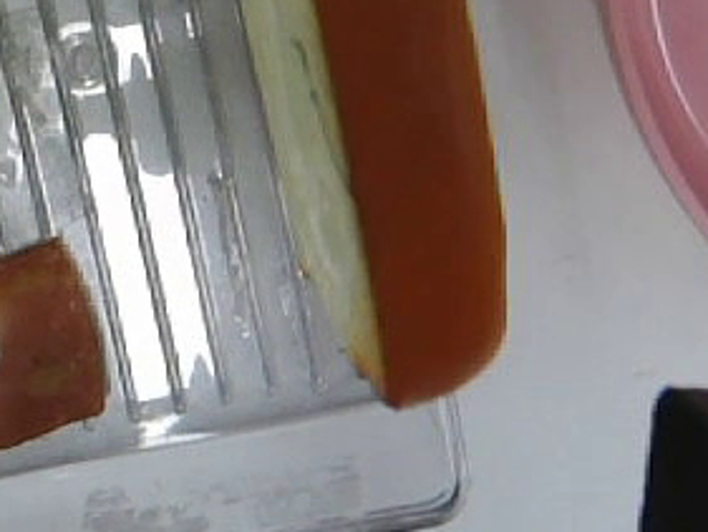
[request] Work out how far the spot at pixel 706,404 is from the camera's viewpoint.
[reply] 11.6 cm
[request] Find the distance between the spot at pixel 23,147 and the camera.
[reply] 27.9 cm
[request] Work out how far the spot at pixel 243,359 is from the camera's viewpoint.
[reply] 29.4 cm
[request] What is the distance between the camera and the spot at pixel 303,283?
[reply] 29.0 cm
[request] Work out how far the spot at pixel 177,505 is from the camera's viewpoint.
[reply] 30.1 cm
[request] I want to know how far the spot at pixel 280,460 is from the camera.
[reply] 30.1 cm
